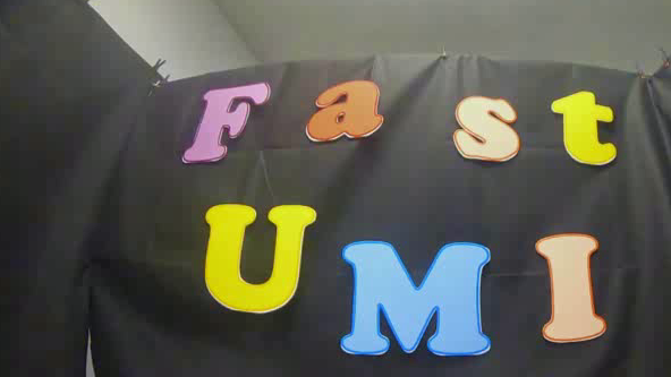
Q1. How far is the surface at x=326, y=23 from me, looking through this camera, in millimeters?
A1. ~2447 millimeters.

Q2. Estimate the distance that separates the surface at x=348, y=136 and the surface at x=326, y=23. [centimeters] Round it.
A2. ~186 centimeters.

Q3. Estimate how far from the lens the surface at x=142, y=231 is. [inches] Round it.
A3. ~41 inches.

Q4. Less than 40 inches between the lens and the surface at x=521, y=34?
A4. No.

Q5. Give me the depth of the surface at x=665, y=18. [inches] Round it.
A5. ~56 inches.

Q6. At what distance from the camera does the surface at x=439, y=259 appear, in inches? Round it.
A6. ~31 inches.

